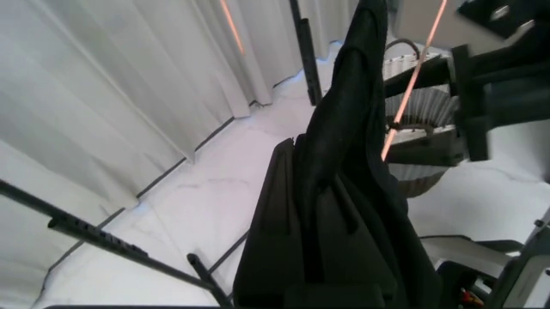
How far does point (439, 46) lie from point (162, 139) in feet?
5.24

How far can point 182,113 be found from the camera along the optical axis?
1448 millimetres

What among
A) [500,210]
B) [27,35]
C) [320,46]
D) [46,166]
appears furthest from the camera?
[320,46]

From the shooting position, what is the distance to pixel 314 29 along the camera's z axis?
5.345ft

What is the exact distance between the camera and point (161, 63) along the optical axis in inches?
48.98

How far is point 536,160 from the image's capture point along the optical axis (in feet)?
3.53

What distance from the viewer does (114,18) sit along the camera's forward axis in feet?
3.40

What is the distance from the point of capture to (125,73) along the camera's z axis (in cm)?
116.5

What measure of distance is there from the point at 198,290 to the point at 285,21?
1.38m

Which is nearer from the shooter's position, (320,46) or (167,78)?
(167,78)

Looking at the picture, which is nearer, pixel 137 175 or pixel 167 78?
pixel 167 78

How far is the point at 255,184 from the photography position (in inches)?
53.47

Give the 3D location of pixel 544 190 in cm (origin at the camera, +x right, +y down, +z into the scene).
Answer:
(99.0, 12.7, 100.9)

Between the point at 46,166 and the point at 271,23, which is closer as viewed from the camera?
the point at 46,166

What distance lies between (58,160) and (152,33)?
0.67 metres

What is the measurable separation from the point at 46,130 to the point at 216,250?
0.84 metres

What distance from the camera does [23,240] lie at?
123.7 centimetres

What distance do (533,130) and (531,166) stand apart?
0.18 meters

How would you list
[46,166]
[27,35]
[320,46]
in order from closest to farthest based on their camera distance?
1. [27,35]
2. [46,166]
3. [320,46]

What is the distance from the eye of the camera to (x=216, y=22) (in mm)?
1245

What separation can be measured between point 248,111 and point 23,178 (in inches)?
41.27

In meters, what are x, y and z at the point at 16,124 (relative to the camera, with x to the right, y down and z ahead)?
(-0.940, -0.116, 1.012)

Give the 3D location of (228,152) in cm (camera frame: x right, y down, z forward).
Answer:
(-24.4, -2.1, 152.3)
